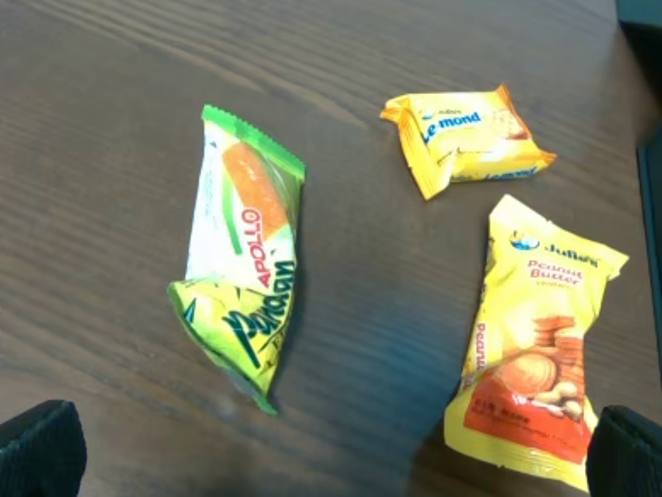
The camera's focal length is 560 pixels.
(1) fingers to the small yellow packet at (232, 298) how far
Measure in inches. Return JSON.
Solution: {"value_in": 4.2}
